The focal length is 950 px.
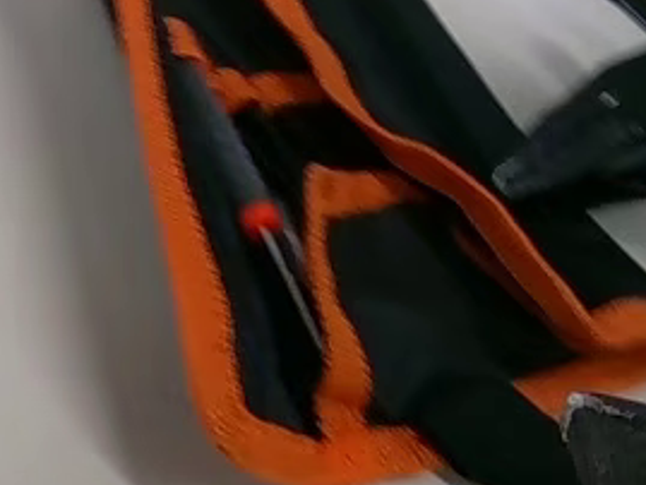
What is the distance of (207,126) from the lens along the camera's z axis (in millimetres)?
196

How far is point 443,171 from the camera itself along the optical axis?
0.228 metres

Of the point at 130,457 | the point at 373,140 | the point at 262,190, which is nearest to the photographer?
the point at 130,457

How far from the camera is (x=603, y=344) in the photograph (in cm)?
21.5

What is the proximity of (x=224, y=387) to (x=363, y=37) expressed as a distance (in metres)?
0.142

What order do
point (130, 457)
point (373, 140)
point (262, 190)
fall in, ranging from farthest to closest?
point (373, 140) > point (262, 190) > point (130, 457)

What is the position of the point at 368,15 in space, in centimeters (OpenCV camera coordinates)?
(1.2, -6.2, 27.2)

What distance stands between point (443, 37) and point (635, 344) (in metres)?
0.105

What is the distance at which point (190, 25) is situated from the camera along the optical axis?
0.243 metres

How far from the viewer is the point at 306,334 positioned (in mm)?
177

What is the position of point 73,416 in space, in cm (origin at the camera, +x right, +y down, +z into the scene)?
(-4.3, 3.0, 15.9)

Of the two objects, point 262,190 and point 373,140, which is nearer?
point 262,190

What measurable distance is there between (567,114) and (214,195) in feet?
0.339

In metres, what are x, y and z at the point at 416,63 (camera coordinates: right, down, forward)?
(0.024, -0.047, 0.263)

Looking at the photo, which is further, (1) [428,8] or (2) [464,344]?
(1) [428,8]

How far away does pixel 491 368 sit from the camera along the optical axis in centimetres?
20.3

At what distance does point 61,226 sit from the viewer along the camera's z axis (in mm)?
188

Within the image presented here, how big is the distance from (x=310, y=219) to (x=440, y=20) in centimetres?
12.4

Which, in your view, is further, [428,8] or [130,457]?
[428,8]

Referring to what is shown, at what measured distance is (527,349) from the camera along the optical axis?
0.701 feet

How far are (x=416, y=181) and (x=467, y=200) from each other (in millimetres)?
13

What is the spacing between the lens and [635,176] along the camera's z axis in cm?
24.3
